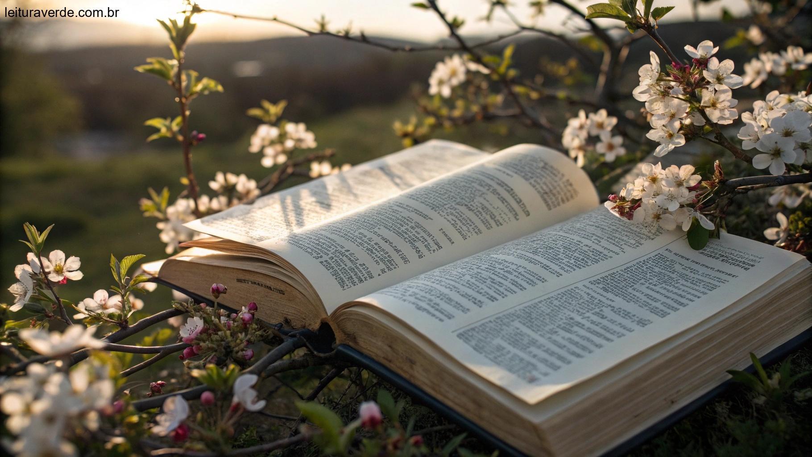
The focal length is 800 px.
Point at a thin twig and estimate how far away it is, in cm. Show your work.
Position in the image: (365, 37)
Edges: (196, 10), (520, 32)
Apparent size = √((520 − 196)² + (32 − 10)²) = 325 px
Actual size ≈ 24.0 cm
Distance from the camera = focal length × actual size / apparent size = 800 × 24.0 / 325 = 59.1 cm
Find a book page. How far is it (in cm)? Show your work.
Position in the image: (577, 298)
Edges: (362, 301), (801, 255)
Apparent size = √((801 − 362)² + (301 − 255)²) = 441 px
Actual size ≈ 21.0 cm
Distance from the camera = focal length × actual size / apparent size = 800 × 21.0 / 441 = 38.1 cm
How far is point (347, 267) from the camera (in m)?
0.420
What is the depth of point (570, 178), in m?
0.528
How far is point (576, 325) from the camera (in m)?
0.361
